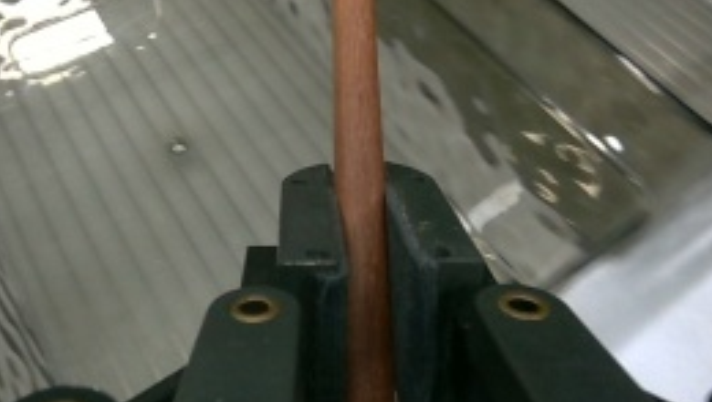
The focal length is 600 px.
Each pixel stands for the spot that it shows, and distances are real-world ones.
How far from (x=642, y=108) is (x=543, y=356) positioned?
0.131 metres

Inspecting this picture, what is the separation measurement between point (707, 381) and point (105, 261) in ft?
0.680

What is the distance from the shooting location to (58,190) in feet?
0.719

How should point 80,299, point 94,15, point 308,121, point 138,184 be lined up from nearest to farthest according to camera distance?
point 80,299
point 138,184
point 308,121
point 94,15

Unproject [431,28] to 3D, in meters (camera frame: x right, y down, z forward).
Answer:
(0.023, -0.054, 0.185)

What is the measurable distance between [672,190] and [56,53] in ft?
0.811

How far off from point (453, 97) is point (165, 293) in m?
0.117

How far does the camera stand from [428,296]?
79mm

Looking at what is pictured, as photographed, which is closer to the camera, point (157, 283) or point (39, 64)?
point (157, 283)

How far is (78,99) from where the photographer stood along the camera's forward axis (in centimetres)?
24.2

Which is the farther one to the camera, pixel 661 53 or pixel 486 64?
pixel 661 53

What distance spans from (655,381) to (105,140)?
0.712 feet

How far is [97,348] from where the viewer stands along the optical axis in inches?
7.50

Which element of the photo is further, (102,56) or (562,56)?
(102,56)

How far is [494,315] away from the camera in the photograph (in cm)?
7.1

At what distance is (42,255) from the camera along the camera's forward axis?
8.08 inches

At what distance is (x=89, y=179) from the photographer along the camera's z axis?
0.731 feet

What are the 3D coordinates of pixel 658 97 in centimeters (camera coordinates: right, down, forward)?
(8.1, -2.8, 16.6)

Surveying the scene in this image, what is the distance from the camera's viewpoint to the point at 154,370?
0.189 meters

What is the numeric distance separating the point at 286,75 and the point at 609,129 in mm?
132

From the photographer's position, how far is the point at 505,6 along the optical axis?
197 millimetres

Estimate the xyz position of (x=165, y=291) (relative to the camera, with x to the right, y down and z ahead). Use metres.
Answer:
(-0.066, 0.031, 0.203)

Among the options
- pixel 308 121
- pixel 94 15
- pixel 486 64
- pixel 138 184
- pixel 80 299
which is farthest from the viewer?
pixel 94 15
